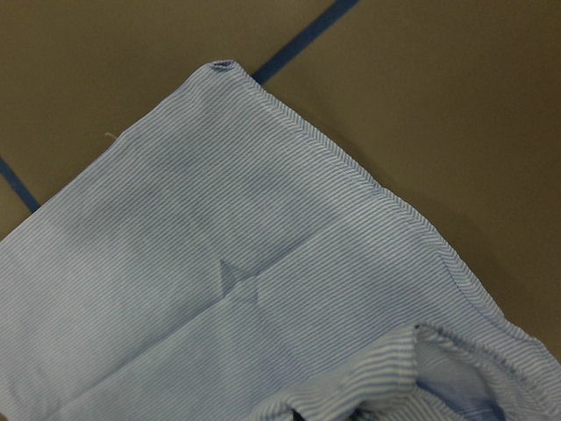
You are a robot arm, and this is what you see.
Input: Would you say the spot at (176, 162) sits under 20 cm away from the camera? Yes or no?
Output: No
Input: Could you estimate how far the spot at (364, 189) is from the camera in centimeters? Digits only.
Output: 26.9
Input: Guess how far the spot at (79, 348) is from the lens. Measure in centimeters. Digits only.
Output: 32.1
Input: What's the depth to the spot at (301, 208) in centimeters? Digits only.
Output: 27.1
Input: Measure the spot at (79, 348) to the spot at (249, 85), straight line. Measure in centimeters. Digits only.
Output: 24.3
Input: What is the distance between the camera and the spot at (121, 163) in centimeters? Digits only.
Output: 29.3
